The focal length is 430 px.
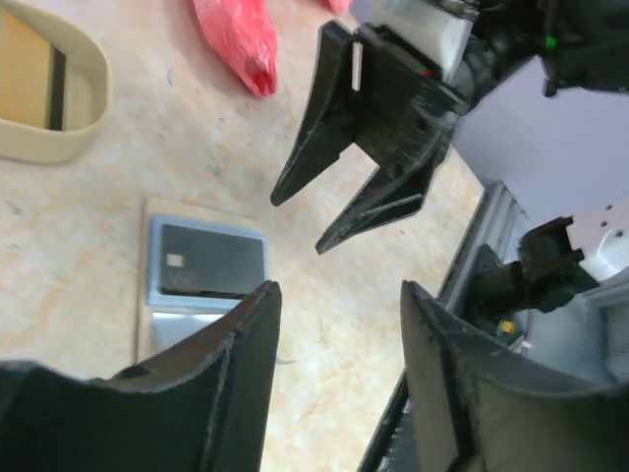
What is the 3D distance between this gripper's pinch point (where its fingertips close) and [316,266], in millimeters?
262

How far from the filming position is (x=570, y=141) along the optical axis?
695 mm

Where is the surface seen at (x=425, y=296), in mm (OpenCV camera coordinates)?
(33, 18, 124)

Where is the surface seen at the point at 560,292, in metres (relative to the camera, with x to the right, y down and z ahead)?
(0.275, 0.063, 0.456)

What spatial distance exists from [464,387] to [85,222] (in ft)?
0.962

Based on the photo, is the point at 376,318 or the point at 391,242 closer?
the point at 376,318

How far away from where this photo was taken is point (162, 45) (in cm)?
40.9

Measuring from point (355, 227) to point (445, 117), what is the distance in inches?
3.66

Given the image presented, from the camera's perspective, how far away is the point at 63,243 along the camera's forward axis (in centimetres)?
28.4

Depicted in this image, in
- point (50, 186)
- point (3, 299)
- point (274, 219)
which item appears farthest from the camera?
point (274, 219)

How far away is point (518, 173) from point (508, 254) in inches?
7.07

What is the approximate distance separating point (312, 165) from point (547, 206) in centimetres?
64.8

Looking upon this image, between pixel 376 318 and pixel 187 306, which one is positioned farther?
pixel 376 318

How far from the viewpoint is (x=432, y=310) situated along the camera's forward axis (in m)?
0.111

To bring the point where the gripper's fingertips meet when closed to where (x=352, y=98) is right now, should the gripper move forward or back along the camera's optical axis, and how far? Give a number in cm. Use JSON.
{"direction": "forward", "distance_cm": 12.3}

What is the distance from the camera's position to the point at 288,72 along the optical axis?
1.694 ft

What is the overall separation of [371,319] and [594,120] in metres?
0.536

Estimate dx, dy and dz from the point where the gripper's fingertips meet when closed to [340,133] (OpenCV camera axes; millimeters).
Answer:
(9, -90, 141)

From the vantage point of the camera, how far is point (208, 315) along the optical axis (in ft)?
1.045

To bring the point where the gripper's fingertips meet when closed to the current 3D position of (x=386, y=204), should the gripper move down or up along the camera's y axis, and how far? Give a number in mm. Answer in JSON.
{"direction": "up", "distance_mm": 40}

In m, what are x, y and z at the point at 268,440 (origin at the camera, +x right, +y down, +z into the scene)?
(-0.033, 0.149, 0.310)

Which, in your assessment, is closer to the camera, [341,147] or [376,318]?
[341,147]

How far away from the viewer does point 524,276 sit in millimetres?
491

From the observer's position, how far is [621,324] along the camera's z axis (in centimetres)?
74.9

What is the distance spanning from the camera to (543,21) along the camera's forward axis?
260 millimetres

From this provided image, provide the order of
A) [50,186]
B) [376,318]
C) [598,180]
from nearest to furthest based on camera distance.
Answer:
1. [50,186]
2. [376,318]
3. [598,180]

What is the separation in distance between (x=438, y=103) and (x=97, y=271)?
23.9 cm
